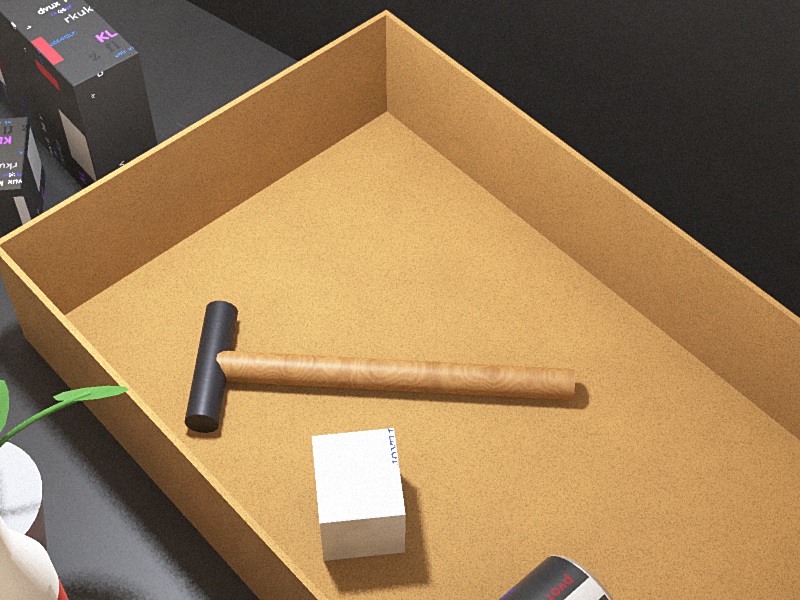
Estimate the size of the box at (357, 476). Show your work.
Actual span ≈ 9.0 cm
Edges: (353, 432), (366, 555)
Span in pixels = √((366 − 353)² + (555 − 432)²) = 124 px
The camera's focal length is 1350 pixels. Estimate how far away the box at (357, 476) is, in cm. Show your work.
Distance from the camera = focal length × actual span ÷ span in pixels = 1350 × 9.0 ÷ 124 = 98.0 cm
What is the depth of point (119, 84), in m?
1.102
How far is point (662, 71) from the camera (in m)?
1.224
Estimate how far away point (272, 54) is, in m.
1.319
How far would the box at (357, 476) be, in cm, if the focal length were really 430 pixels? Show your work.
Distance from the camera = focal length × actual span ÷ span in pixels = 430 × 9.0 ÷ 124 = 31.2 cm
